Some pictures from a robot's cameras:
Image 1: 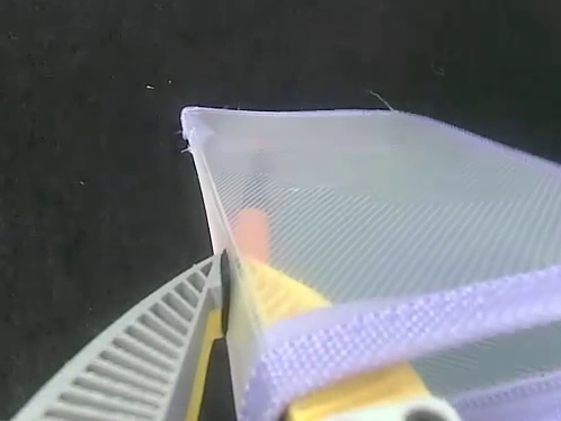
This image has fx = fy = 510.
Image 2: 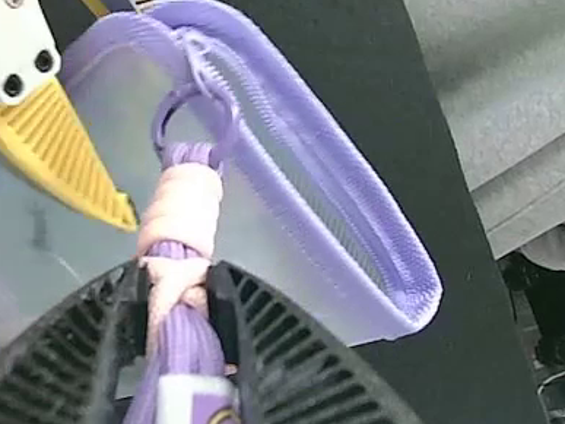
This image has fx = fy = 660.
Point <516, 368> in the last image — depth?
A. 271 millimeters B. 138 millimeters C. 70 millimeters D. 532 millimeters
D.
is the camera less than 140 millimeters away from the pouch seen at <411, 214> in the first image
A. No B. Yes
A.
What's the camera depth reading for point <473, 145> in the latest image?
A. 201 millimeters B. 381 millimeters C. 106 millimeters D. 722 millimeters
D.
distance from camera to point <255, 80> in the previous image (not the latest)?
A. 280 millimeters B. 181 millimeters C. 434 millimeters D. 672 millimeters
A.
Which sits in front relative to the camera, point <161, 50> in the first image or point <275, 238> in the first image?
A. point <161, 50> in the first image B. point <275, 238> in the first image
B.
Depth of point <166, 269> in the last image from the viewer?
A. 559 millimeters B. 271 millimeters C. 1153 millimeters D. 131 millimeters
D.
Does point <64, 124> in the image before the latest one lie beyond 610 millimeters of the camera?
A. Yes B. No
B.
